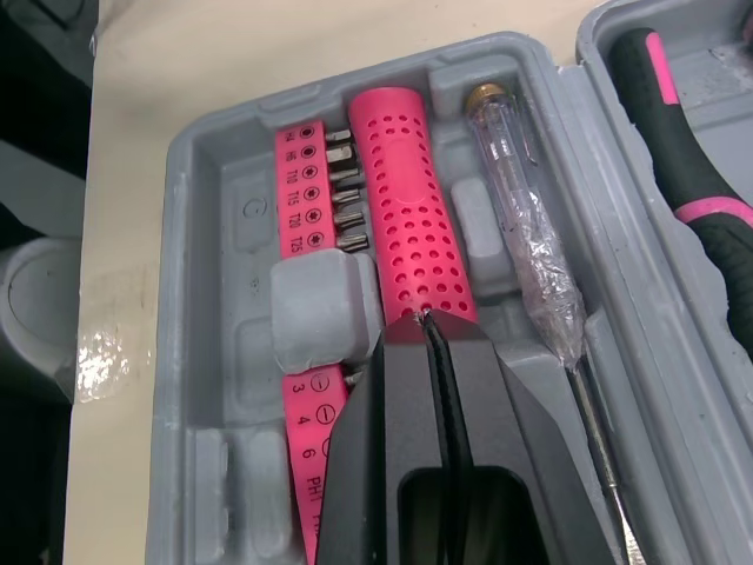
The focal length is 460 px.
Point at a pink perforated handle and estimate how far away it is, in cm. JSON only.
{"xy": [406, 200], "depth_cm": 12.6}
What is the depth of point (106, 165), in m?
0.184
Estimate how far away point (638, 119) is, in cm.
12.4
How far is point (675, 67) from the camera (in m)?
0.137
